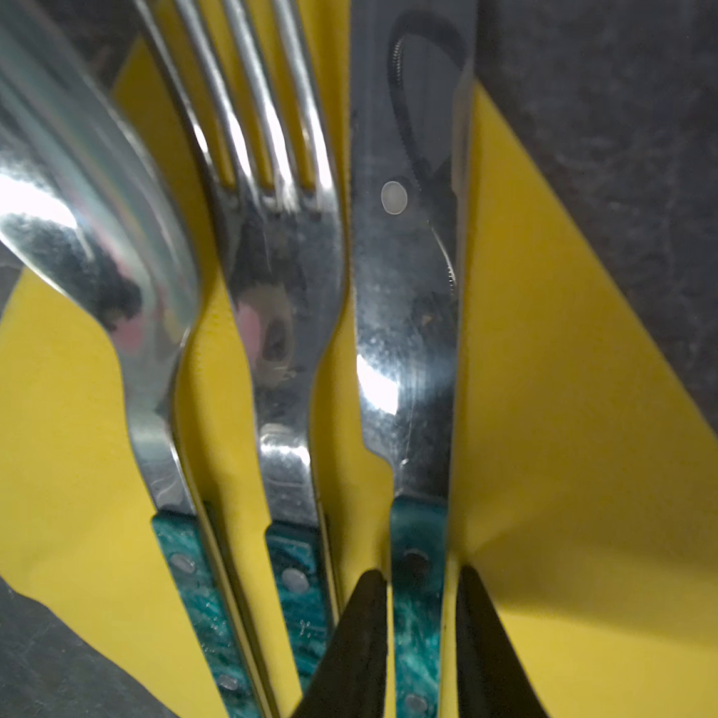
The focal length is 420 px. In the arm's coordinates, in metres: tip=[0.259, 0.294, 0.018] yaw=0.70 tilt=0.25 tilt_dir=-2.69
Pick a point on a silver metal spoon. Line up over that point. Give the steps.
Silver metal spoon: pixel (113, 254)
Going straight down, the gripper lands at: (417, 600)
Error right in the picture ≈ -0.045 m
Error up in the picture ≈ 0.072 m
Picture right, in the arm's axes = (cos(yaw), sin(yaw)) = (cos(0.70), sin(0.70)) = (0.765, 0.644)
Picture up, in the arm's axes = (-sin(yaw), cos(yaw)) = (-0.644, 0.765)
Move = error right × picture right + error up × picture up = -0.045 × (0.765, 0.644) + 0.072 × (-0.644, 0.765) = (-0.081, 0.026) m
Goal = tip + move = (0.259, 0.294) + (-0.081, 0.026) = (0.178, 0.320) m
Distance to move = √((-0.081)² + 0.026²) = 0.085 m
Lined up before the move (within 0.02 m)? 0.085 ≥ 0.02, so no
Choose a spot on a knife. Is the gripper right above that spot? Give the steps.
Knife: pixel (414, 37)
Going straight down, the gripper lands at: (417, 600)
Error right in the picture ≈ 0.000 m
Error up in the picture ≈ 0.098 m
Picture right, in the arm's axes = (cos(yaw), sin(yaw)) = (cos(0.70), sin(0.70)) = (0.765, 0.644)
Picture up, in the arm's axes = (-sin(yaw), cos(yaw)) = (-0.644, 0.765)
Move = error right × picture right + error up × picture up = 0.000 × (0.765, 0.644) + 0.098 × (-0.644, 0.765) = (-0.063, 0.075) m
Goal = tip + move = (0.259, 0.294) + (-0.063, 0.075) = (0.196, 0.369) m
Distance to move = √((-0.063)² + 0.075²) = 0.098 m
Lined up (within 0.02 m)? 0.098 ≥ 0.02, so no
